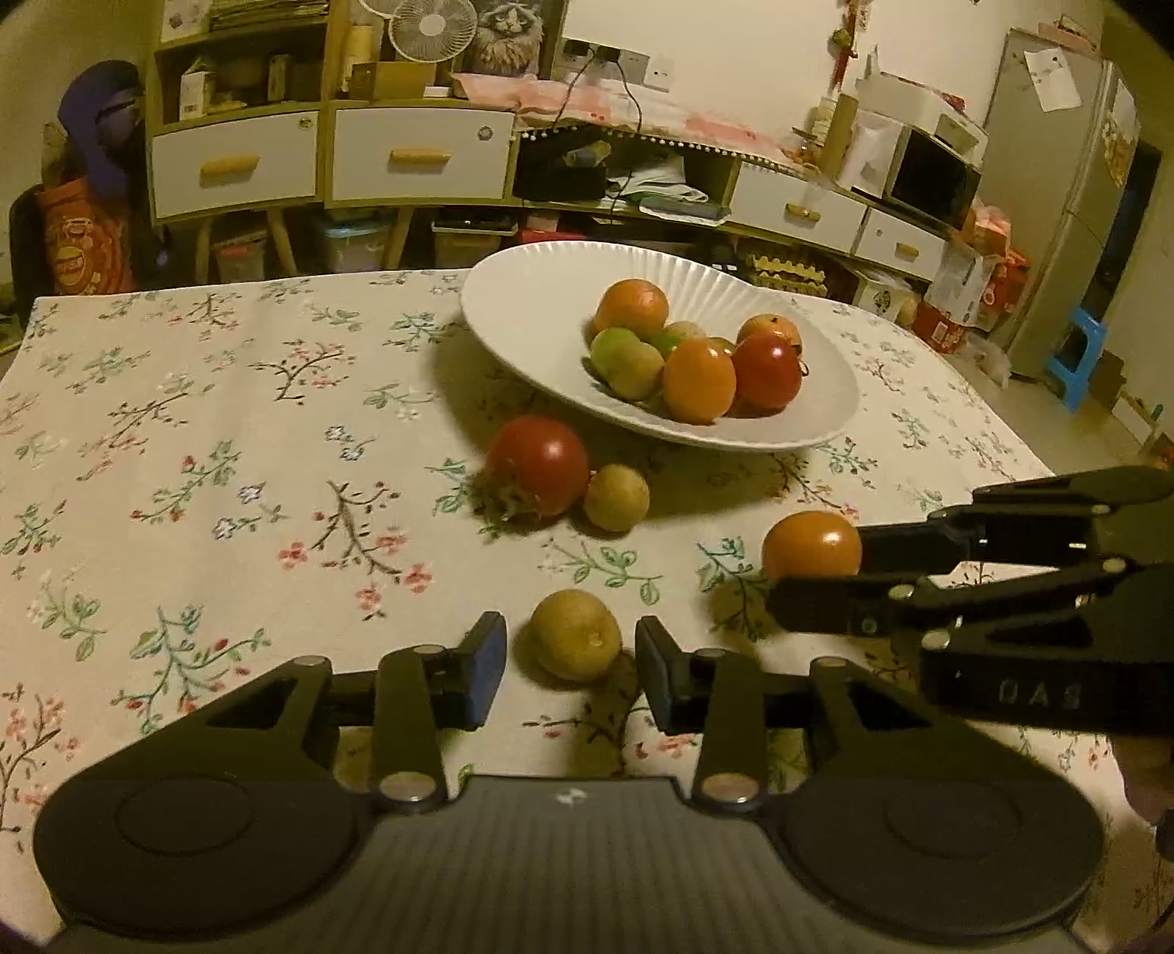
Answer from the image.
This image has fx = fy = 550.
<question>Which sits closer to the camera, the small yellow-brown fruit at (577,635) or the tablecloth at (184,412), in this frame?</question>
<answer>the small yellow-brown fruit</answer>
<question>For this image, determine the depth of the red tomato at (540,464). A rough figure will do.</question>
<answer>~19 centimeters</answer>
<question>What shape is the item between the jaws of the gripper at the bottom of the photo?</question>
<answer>Round, like a ball</answer>
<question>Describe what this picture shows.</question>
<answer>Two dark grippers reach over a table with a floral cloth, where small round fruits lie on and beside a white plate, with cabinets, a fan and a fridge in the background.</answer>
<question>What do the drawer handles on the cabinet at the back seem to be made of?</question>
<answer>The drawer handles seem to be made of wood.</answer>
